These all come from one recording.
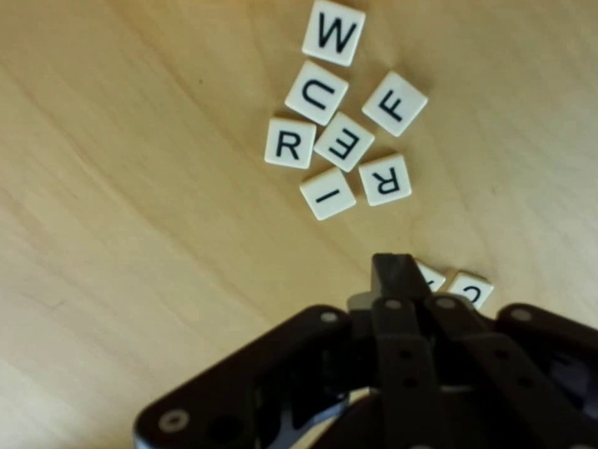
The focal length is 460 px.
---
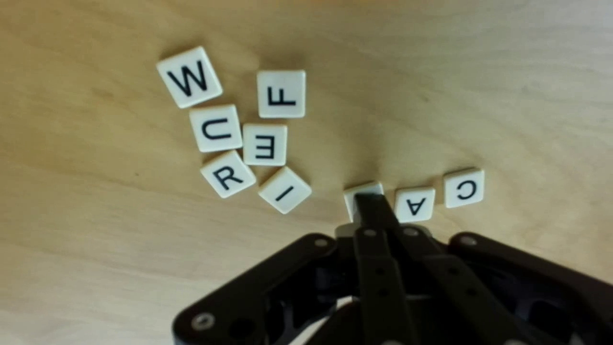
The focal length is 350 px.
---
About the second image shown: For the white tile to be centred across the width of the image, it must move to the right.
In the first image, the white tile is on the right.
